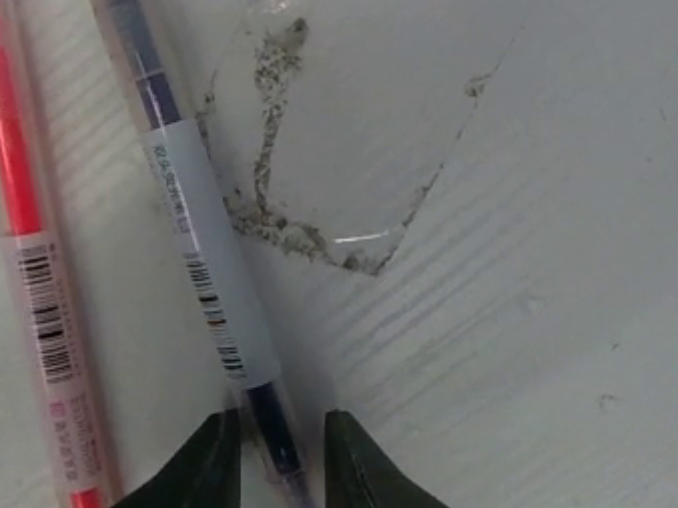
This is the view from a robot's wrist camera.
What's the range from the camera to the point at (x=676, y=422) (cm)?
16.5 centimetres.
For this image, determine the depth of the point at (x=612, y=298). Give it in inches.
6.2 inches.
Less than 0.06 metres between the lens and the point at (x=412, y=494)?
No.
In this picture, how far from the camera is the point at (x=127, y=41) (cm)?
13.3 centimetres.
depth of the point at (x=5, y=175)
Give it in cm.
13.2 centimetres.
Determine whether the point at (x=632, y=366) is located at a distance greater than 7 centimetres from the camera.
Yes.
